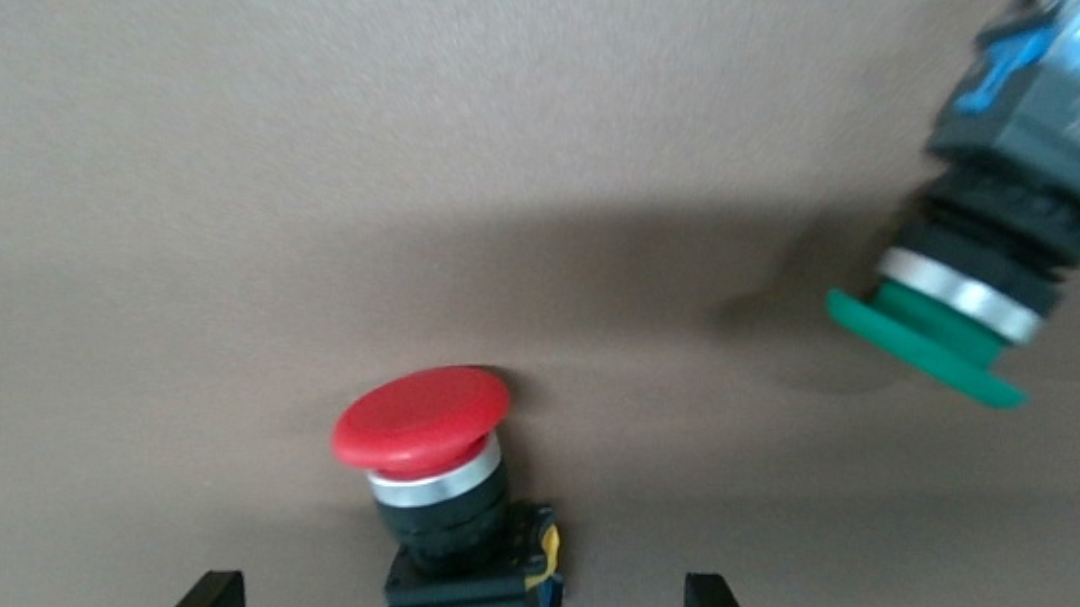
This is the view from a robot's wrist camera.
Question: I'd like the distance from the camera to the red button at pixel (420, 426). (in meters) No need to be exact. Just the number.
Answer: 0.15

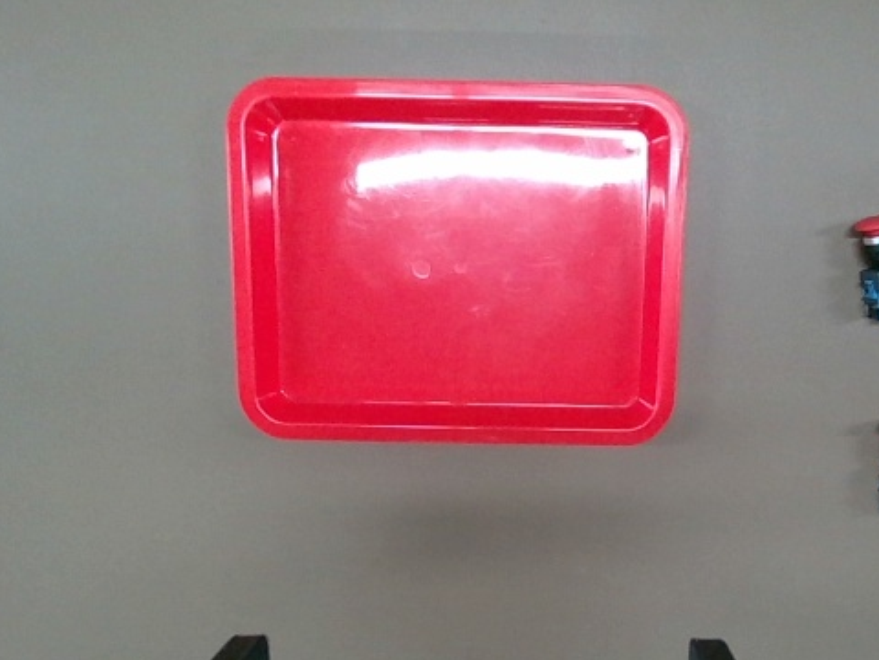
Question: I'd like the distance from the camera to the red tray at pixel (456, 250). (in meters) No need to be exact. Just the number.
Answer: 0.54

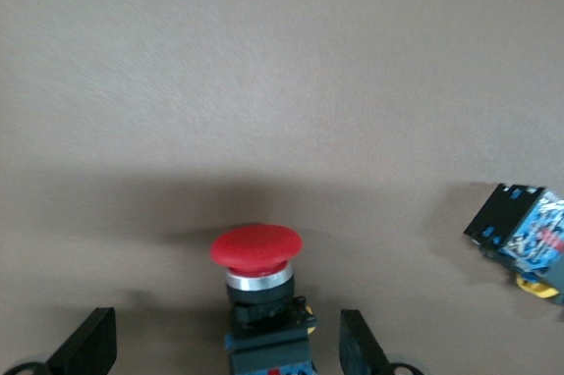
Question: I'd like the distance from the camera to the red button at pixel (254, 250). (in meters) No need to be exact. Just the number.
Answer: 0.16

